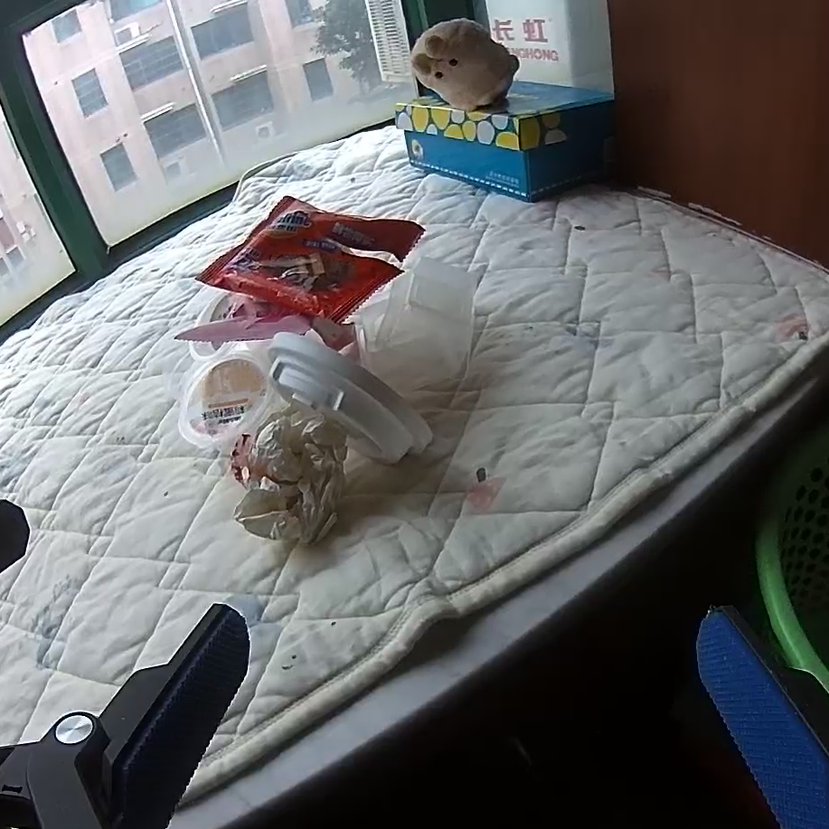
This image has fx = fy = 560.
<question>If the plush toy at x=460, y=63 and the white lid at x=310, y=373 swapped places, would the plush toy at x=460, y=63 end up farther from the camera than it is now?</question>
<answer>no</answer>
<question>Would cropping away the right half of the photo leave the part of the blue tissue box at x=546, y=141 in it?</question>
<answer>no</answer>
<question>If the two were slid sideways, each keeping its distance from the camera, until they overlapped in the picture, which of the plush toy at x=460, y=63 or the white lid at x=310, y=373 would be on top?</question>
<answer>the white lid</answer>
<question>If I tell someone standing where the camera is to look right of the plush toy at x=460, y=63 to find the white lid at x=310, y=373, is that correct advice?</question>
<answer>no</answer>
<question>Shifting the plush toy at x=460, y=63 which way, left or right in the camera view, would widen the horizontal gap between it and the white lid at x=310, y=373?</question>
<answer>right</answer>
